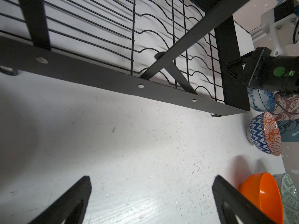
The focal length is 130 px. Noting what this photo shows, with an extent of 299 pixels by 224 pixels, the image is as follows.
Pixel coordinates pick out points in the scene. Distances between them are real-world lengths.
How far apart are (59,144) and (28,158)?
1.11 inches

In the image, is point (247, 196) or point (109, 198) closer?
point (109, 198)

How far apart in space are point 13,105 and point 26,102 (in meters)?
0.011

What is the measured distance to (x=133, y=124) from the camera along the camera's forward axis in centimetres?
20.3

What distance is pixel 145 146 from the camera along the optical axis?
0.678 feet

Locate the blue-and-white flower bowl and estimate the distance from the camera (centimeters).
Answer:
(259, 101), 36.4 centimeters

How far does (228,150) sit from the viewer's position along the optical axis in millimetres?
322

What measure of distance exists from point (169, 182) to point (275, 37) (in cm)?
32.6

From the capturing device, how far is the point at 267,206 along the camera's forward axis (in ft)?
1.002

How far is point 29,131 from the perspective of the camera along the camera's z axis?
139 mm

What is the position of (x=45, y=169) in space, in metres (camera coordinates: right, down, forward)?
(-0.113, 0.059, 0.140)

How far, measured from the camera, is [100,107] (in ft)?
0.596

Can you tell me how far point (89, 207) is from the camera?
15.4 centimetres

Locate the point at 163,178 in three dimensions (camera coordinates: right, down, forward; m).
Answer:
(0.024, 0.103, 0.213)

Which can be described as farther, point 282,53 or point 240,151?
point 240,151

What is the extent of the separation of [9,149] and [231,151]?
16.19 inches

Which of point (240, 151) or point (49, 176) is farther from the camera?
point (240, 151)

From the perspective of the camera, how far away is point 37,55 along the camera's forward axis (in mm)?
106
